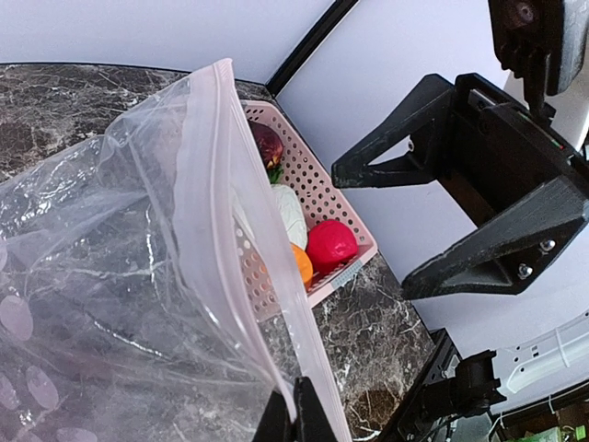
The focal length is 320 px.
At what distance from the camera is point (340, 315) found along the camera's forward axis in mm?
450

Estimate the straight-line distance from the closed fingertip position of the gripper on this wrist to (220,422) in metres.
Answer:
0.230

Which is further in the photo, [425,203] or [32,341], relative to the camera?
[425,203]

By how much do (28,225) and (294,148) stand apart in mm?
388

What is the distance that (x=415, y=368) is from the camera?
482mm

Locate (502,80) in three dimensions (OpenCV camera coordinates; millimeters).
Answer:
(413, -270, 463)

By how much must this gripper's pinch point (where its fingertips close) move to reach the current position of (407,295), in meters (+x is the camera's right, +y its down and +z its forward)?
(0.042, -0.027, 0.017)

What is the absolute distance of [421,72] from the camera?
1.849 ft

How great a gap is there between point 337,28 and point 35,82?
64.9 centimetres

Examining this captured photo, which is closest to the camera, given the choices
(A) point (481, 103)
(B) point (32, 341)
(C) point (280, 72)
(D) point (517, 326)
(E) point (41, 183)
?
(A) point (481, 103)

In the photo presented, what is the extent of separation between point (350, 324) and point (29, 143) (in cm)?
50.1

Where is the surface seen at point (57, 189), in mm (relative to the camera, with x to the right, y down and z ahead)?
(-251, -36, 282)

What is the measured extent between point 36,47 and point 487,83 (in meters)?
0.581

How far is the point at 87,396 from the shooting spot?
204 mm

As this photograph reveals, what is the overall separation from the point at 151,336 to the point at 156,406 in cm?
6.7

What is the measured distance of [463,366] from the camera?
0.385 meters

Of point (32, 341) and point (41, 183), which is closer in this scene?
point (32, 341)

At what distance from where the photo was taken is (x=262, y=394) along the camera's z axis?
12.04 inches

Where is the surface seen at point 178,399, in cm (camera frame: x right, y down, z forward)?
(-10.2, 16.6, 25.2)

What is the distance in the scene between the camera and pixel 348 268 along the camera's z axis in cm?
37.8

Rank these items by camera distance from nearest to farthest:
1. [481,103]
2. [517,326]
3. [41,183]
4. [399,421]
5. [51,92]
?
[481,103]
[41,183]
[51,92]
[399,421]
[517,326]

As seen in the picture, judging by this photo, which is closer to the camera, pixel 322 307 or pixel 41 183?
pixel 41 183

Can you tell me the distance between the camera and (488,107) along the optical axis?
12.4 cm

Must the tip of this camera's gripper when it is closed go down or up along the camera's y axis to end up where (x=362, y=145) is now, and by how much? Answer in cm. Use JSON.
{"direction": "up", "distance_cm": 9.0}

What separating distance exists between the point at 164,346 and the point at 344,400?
242 millimetres

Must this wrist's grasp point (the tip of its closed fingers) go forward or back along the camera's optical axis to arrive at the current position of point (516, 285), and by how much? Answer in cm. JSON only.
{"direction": "forward", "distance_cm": 2.7}

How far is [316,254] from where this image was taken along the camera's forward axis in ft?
1.381
